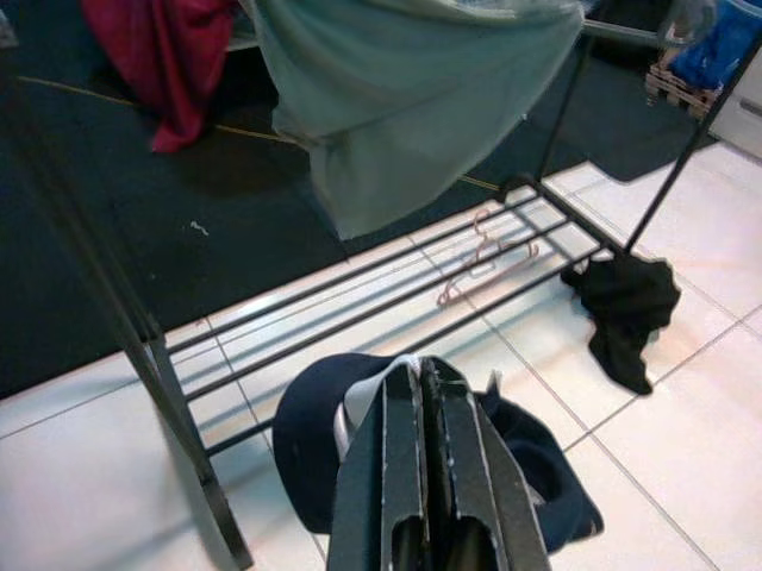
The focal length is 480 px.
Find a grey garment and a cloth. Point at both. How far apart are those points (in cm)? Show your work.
Grey garment: pixel (400, 92), depth: about 38.1 cm
Cloth: pixel (628, 292), depth: about 108.6 cm
Gap in the image plane: about 56.5 cm
Depth gap = 108.6 - 38.1 = 70.5 cm
Distance = sqrt(gap in the image plane^2 + depth gap^2) = sqrt(56.5^2 + 70.5^2) = 90.3 cm
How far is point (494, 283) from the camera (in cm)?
119.5
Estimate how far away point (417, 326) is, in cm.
109.7
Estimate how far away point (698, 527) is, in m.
0.88
